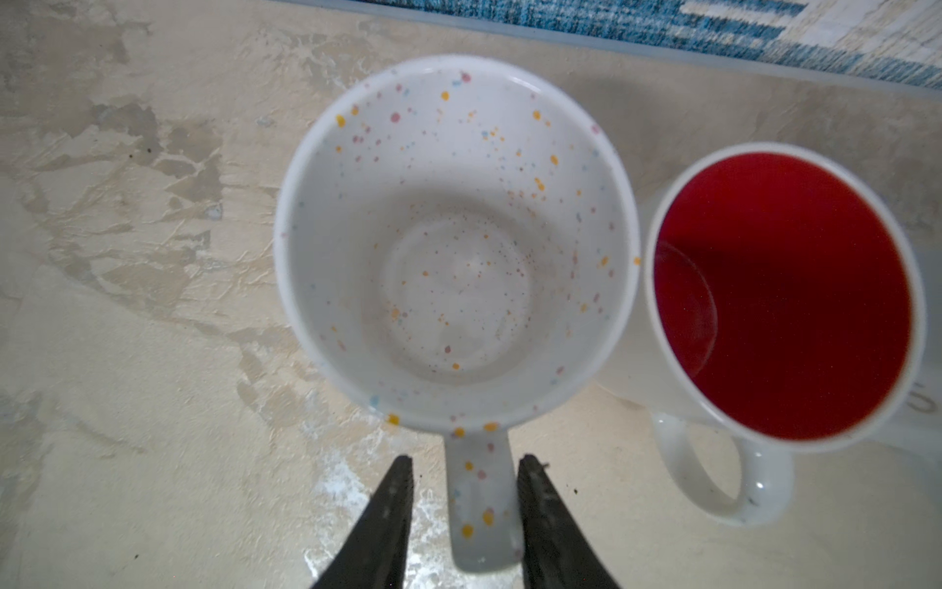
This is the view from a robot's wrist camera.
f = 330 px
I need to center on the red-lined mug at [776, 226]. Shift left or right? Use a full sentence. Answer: Relative to my fingers, the red-lined mug at [776, 226] is on my right.
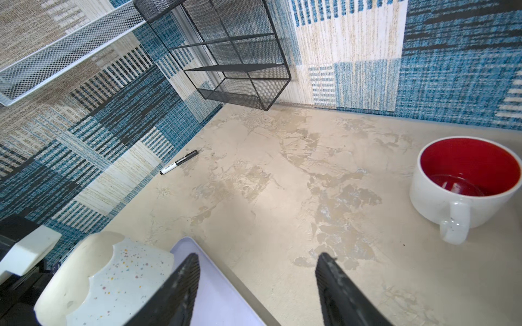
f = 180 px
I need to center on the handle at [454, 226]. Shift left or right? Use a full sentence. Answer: Relative to my fingers, the handle at [454, 226] is on my right.
